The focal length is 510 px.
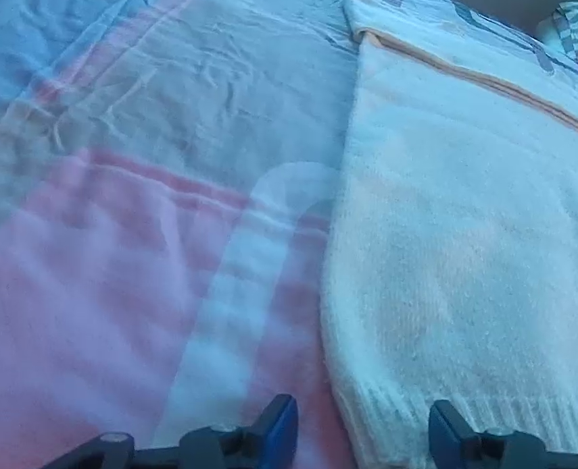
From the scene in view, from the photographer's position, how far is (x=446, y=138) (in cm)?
33.2

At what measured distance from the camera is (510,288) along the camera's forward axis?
8.96 inches

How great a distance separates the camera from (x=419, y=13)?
2.036 ft

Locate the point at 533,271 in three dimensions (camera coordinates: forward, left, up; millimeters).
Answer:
(244, -129, -18)

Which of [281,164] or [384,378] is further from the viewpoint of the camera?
[281,164]

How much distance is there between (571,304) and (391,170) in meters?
0.124

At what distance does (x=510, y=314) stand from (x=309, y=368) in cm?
10.4

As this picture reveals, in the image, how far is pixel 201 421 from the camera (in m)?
0.150

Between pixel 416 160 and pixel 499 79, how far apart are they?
9.17 inches

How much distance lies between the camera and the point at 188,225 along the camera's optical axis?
0.710 ft

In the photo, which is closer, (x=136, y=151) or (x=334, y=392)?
(x=334, y=392)

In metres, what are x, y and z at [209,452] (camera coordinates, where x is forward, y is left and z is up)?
(0.091, 0.017, -0.042)

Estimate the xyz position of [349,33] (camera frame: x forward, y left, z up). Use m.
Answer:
(0.462, -0.053, 0.197)

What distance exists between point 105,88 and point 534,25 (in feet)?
7.485

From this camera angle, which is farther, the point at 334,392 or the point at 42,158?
the point at 42,158

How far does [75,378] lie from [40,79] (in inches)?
8.23

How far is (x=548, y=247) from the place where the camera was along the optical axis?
0.264 meters

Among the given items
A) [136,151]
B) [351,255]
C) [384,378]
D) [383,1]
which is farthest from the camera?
[383,1]

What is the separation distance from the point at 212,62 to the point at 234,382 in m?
0.247

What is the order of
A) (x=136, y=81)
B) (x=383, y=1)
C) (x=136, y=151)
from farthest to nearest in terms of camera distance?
(x=383, y=1) > (x=136, y=81) > (x=136, y=151)

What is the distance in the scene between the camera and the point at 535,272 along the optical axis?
0.243 metres

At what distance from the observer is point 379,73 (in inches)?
15.06

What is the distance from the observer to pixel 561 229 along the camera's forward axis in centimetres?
28.5
